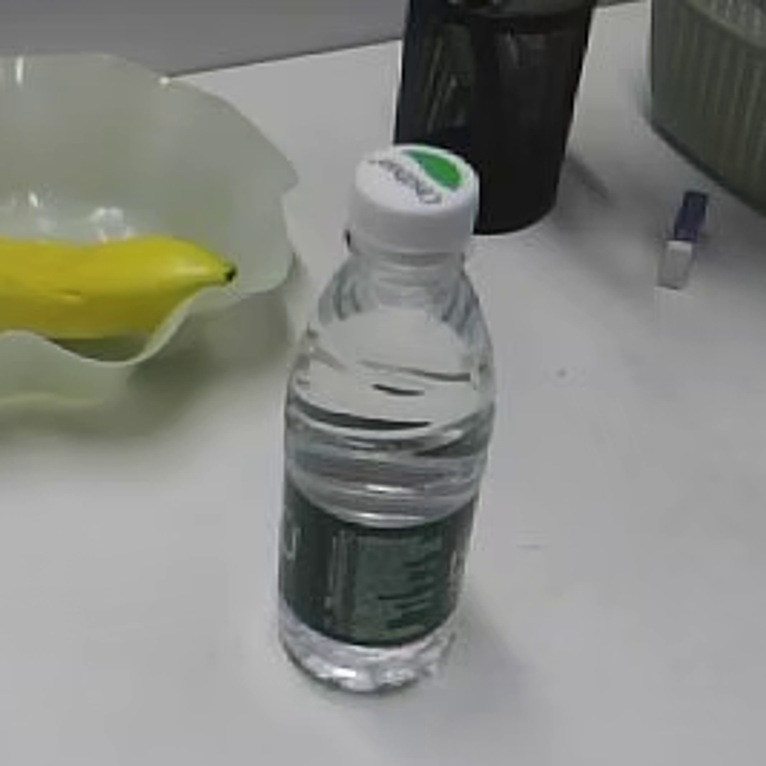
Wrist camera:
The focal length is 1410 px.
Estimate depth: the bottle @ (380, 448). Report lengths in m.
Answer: 0.378 m
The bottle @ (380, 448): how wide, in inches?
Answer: 2.2 in
